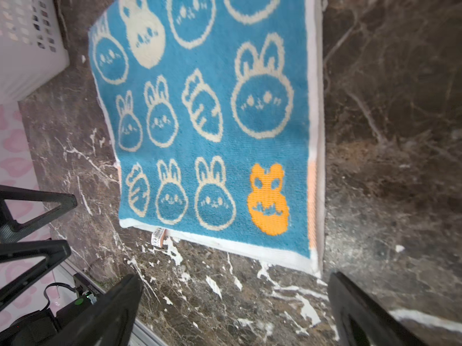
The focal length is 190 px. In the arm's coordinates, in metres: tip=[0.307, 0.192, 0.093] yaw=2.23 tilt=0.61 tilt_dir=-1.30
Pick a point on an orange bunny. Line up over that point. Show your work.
Orange bunny: pixel (267, 207)
Where the gripper would land: (281, 220)
Gap right in the picture ≈ -0.012 m
Gap up in the picture ≈ 0.007 m
Picture right, in the arm's axes = (cos(yaw), sin(yaw)) = (cos(2.23), sin(2.23)) = (-0.612, 0.790)
Picture up, in the arm's axes = (-sin(yaw), cos(yaw)) = (-0.790, -0.612)
Move = gap right · picture right + gap up · picture up = -0.012 · (-0.612, 0.790) + 0.007 · (-0.790, -0.612) = (0.002, -0.014) m
Goal = tip + move = (0.307, 0.192) + (0.002, -0.014) = (0.309, 0.178) m
Distance to move = √(0.002² + (-0.014)²) = 0.014 m
Lined up to begin with (within 0.02 m)? 0.014 < 0.02, so yes
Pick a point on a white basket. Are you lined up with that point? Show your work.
White basket: pixel (11, 52)
Where the gripper would land: (281, 220)
Gap right in the picture ≈ -0.321 m
Gap up in the picture ≈ 0.147 m
Picture right, in the arm's axes = (cos(yaw), sin(yaw)) = (cos(2.23), sin(2.23)) = (-0.612, 0.790)
Picture up, in the arm's axes = (-sin(yaw), cos(yaw)) = (-0.790, -0.612)
Move = gap right · picture right + gap up · picture up = -0.321 · (-0.612, 0.790) + 0.147 · (-0.790, -0.612) = (0.080, -0.344) m
Goal = tip + move = (0.307, 0.192) + (0.080, -0.344) = (0.387, -0.152) m
Distance to move = √(0.080² + (-0.344)²) = 0.353 m
Lined up (within 0.02 m)? 0.353 ≥ 0.02, so no
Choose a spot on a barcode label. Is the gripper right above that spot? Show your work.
Barcode label: pixel (158, 234)
Where the gripper would land: (281, 220)
Gap right in the picture ≈ -0.154 m
Gap up in the picture ≈ -0.059 m
Picture right, in the arm's axes = (cos(yaw), sin(yaw)) = (cos(2.23), sin(2.23)) = (-0.612, 0.790)
Picture up, in the arm's axes = (-sin(yaw), cos(yaw)) = (-0.790, -0.612)
Move = gap right · picture right + gap up · picture up = -0.154 · (-0.612, 0.790) + (-0.059) · (-0.790, -0.612) = (0.141, -0.086) m
Goal = tip + move = (0.307, 0.192) + (0.141, -0.086) = (0.448, 0.106) m
Distance to move = √(0.141² + (-0.086)²) = 0.165 m
Lined up (within 0.02 m)? 0.165 ≥ 0.02, so no
